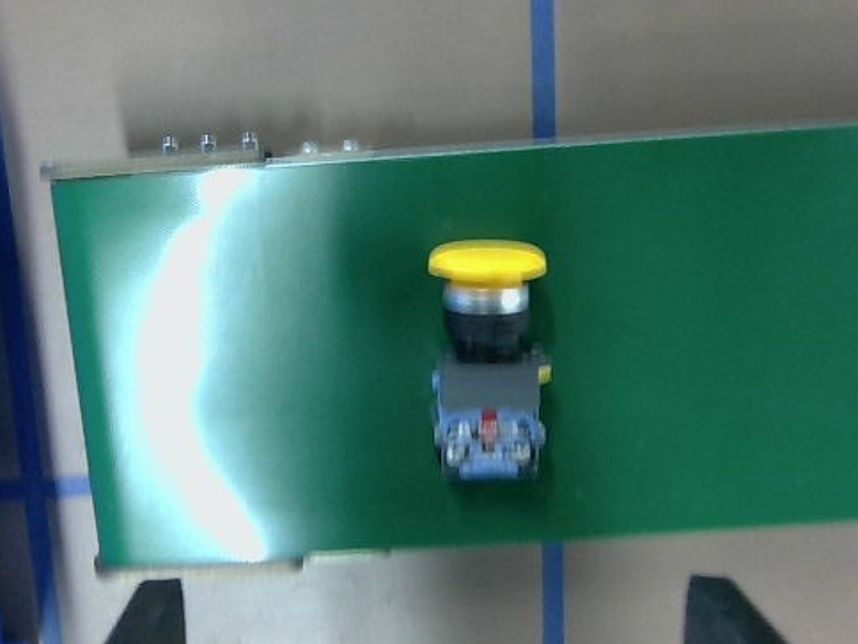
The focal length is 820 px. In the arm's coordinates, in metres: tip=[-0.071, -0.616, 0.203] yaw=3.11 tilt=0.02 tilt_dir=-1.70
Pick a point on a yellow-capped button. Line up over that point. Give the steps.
Yellow-capped button: at (467, 261)
Spot straight below the gripper: (414, 418)
Error right in the image ≈ 0.019 m
Error up in the image ≈ 0.058 m
Image right, in the arm's axes = (cos(yaw), sin(yaw)) = (cos(3.11), sin(3.11)) = (-1.000, 0.032)
Image up, in the arm's axes = (-sin(yaw), cos(yaw)) = (-0.032, -1.000)
Move = error right × image right + error up × image up = 0.019 × (-1.000, 0.032) + 0.058 × (-0.032, -1.000) = (-0.021, -0.057) m
New position = tip + move = (-0.071, -0.616) + (-0.021, -0.057) = (-0.092, -0.673) m
Length of the move = √((-0.021)² + (-0.057)²) = 0.061 m
Lined up before moving (within 0.02 m)? 0.061 ≥ 0.02, so no
